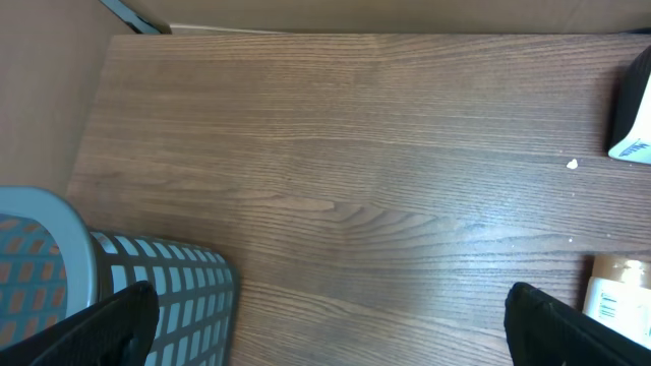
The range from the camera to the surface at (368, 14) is 47 cm.
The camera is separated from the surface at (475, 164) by 42 cm.
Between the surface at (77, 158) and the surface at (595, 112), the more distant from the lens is the surface at (77, 158).
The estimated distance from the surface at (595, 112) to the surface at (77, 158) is 78 cm.
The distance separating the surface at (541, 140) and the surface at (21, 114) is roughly 73 cm.
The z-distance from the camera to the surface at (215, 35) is 55 cm.
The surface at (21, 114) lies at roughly 49 cm from the camera.
